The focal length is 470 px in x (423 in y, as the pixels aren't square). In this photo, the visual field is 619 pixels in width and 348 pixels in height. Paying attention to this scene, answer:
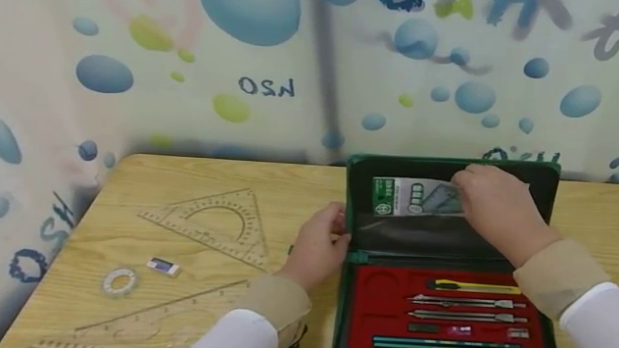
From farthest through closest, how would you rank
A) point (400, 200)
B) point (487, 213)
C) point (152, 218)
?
point (152, 218), point (400, 200), point (487, 213)

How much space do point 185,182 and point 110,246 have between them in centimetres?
14.5

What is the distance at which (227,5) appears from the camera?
59.1cm

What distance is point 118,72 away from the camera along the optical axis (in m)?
0.709

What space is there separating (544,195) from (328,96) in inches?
13.03

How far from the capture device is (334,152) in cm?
75.6

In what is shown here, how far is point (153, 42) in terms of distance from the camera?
0.668 meters

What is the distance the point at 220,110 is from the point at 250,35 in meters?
0.156

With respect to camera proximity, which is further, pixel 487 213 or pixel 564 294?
pixel 487 213

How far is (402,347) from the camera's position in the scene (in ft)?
1.743

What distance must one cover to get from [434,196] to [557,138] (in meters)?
0.257

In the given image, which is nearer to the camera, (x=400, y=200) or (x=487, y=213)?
(x=487, y=213)

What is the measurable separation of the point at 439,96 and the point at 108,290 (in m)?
0.517

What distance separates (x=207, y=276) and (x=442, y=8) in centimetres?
48.3

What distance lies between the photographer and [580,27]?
525 millimetres

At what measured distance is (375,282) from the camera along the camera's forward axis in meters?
0.596

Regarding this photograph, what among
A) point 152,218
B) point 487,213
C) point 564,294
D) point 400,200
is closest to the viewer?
point 564,294

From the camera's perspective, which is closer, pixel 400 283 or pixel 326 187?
pixel 400 283

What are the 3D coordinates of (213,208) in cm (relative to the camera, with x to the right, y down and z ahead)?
(-13.6, 5.7, 72.4)

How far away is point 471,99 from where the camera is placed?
2.116 feet

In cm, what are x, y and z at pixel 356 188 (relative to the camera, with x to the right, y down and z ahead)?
(5.9, 2.0, 59.0)

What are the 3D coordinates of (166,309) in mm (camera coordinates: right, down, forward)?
(-171, 186, 619)

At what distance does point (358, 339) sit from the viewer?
1.793 ft
